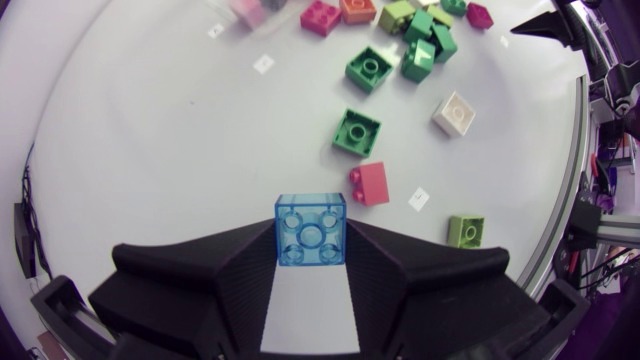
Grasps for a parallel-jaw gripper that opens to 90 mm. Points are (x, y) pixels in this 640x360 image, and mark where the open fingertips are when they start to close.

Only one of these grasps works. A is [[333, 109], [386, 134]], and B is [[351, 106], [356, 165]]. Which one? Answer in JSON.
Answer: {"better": "A", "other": "blocked"}

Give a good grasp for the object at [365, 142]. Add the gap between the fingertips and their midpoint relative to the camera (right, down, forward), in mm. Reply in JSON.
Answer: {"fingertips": [[326, 124], [381, 147]], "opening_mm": 52, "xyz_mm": [38, -24, 193]}

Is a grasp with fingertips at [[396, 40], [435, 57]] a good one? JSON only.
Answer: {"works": false, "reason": "slips"}

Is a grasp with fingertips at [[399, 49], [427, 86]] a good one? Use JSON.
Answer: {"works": true}

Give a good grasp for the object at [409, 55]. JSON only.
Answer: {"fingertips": [[392, 56], [433, 74]]}

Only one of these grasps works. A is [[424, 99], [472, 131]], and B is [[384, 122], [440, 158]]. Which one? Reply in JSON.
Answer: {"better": "A", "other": "misses"}

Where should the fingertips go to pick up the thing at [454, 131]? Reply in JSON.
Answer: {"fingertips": [[430, 99], [466, 136]]}

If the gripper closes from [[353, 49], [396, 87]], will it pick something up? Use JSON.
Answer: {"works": true}

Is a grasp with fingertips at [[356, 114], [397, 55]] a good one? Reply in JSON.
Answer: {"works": false, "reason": "blocked"}

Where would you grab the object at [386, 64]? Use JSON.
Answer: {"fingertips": [[346, 56], [389, 93]]}

